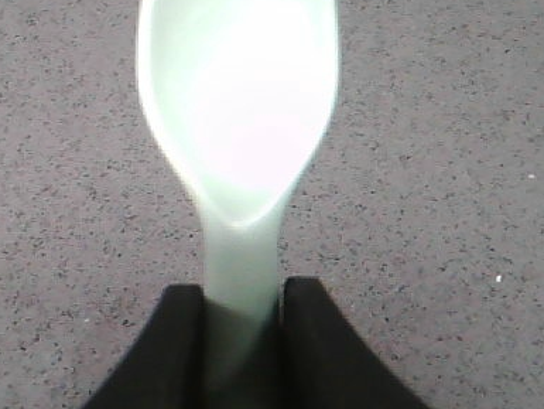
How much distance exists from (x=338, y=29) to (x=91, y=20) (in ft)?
0.56

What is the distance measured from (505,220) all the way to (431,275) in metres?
0.06

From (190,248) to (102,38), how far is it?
0.16m

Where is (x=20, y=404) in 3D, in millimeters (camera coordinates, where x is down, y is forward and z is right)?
(105, 377, -134)

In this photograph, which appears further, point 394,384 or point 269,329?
point 269,329

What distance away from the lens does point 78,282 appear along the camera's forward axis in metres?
0.40

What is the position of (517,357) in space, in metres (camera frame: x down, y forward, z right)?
(0.085, 0.408, 0.137)

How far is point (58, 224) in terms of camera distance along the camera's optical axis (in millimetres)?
412

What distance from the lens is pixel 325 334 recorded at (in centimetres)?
10.0

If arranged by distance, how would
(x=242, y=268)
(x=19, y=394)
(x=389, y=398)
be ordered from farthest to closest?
1. (x=19, y=394)
2. (x=242, y=268)
3. (x=389, y=398)

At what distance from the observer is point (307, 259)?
41.8 centimetres

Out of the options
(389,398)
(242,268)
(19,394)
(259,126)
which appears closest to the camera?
(389,398)

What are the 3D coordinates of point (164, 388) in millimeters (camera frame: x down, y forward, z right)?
(22, 85, -13)

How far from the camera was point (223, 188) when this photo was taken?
0.12 metres

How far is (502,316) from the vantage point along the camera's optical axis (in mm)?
416

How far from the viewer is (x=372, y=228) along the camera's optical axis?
16.88 inches

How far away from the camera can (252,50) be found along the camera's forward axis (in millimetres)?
148

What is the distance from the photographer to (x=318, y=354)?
3.70 inches

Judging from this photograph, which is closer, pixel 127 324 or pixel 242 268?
pixel 242 268

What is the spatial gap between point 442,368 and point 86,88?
0.900ft

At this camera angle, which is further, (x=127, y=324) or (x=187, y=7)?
(x=127, y=324)

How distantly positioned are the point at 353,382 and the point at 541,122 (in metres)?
0.42
